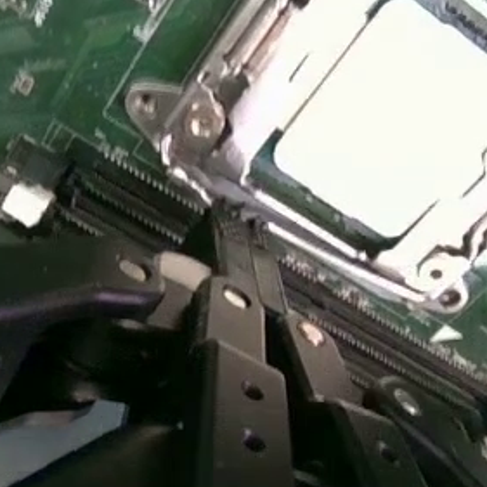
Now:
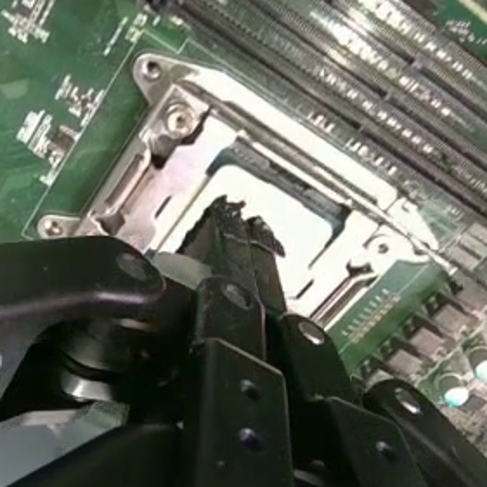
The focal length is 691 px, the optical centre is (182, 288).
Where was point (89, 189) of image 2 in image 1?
[199, 45]
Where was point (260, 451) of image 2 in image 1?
on the gripper
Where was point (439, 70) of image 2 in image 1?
out of view
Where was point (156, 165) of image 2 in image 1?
[298, 3]
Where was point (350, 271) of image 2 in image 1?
out of view
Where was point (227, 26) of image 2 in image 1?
out of view
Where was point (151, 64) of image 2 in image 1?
out of view
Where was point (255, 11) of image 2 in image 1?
out of view
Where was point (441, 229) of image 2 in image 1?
out of view
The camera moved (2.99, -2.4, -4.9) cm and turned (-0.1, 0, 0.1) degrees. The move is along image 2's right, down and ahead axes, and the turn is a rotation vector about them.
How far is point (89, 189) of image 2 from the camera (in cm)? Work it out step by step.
Same point in image 1: (199, 45)
Lens distortion: small
Without the rotation = (199, 45) rotated by (0.1, 0, -0.1) degrees = (199, 44)
Disparity in y = 44 − 189 = -145 px
Pixels from centre = 44 − 288 = -244 px
Depth = (focal length × move down − pixels from centre × move ahead) ÷ disparity = (691 × (-2.4) − (-244) × (-4.9)) ÷ (-145) = (-1658.4 − 1195.6) ÷ (-145) = -2854 ÷ (-145) = 19.7 cm
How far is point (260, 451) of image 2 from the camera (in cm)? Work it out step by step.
Same point in image 1: it moves with the camera, so can't triangulate
Depth ≈ 8.1 cm
